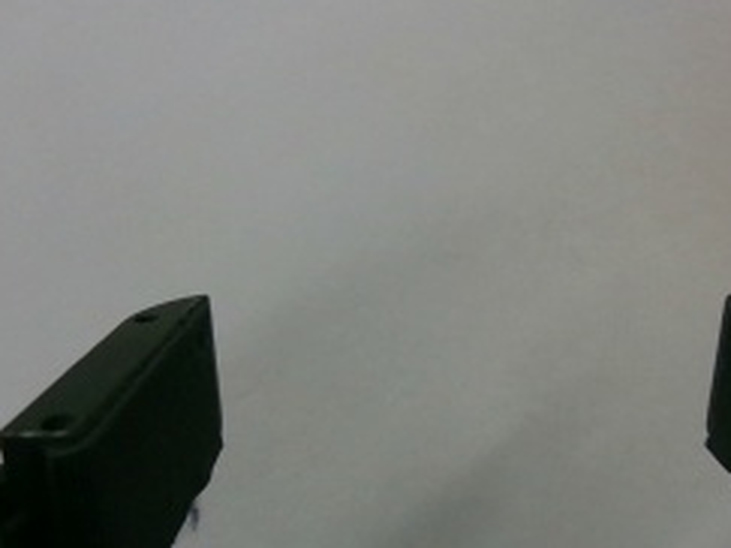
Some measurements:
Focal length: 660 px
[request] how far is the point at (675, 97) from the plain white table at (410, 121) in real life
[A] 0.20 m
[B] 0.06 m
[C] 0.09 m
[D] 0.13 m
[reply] [C]
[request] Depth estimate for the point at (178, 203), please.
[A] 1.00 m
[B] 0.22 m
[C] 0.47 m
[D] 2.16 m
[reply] [B]
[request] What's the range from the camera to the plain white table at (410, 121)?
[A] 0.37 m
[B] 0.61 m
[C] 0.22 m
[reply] [C]
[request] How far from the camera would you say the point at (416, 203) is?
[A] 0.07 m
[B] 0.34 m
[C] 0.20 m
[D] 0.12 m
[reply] [C]
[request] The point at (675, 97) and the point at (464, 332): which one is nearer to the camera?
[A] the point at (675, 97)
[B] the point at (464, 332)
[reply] [B]
